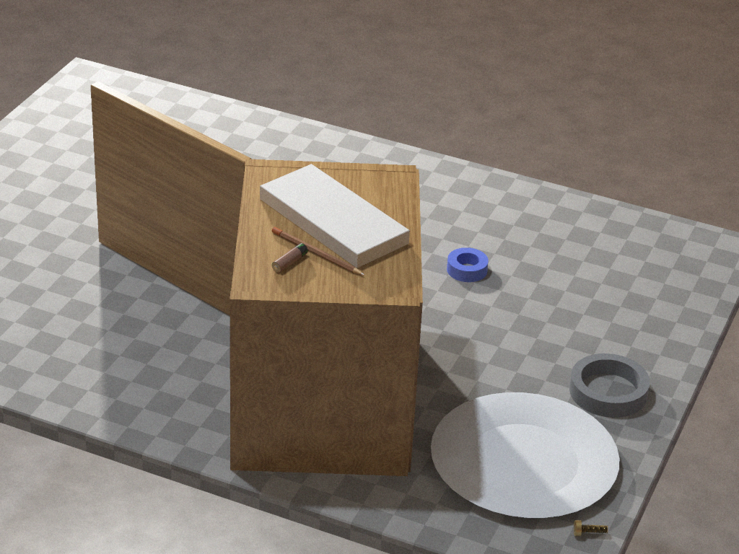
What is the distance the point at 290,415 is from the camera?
2210 mm

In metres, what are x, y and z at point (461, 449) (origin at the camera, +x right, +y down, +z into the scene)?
(0.114, 0.213, 2.298)

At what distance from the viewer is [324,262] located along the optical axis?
2176 millimetres

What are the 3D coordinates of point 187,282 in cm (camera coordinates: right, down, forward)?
(-24.7, 0.7, 253.7)

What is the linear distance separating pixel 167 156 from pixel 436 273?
16.76 inches

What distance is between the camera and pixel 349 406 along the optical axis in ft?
7.223

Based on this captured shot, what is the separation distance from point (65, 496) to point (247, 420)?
1.319 meters

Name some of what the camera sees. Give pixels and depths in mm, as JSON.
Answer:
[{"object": "plate", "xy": [525, 454], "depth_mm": 2301}, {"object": "box", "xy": [334, 215], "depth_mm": 2219}]

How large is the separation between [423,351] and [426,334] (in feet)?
0.124

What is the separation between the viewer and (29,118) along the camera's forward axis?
2899 mm

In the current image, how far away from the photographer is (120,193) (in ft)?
8.362

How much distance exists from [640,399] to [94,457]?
4.797 ft

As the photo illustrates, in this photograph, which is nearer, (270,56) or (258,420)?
(258,420)

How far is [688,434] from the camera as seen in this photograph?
144.13 inches

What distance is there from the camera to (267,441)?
223.4 centimetres

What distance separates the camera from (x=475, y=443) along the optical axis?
7.591 feet

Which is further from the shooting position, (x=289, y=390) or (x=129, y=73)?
(x=129, y=73)

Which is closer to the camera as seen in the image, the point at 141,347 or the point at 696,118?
the point at 141,347
